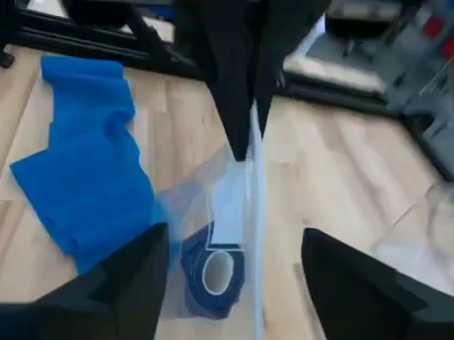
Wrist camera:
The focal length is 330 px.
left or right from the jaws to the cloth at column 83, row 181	Left
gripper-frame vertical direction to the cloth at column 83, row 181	Down
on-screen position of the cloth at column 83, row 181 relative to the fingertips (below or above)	Above
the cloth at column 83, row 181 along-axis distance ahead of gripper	21.9 centimeters
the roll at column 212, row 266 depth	16.7 centimeters
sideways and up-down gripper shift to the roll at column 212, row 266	Left 0.8 centimeters / down 4.3 centimeters
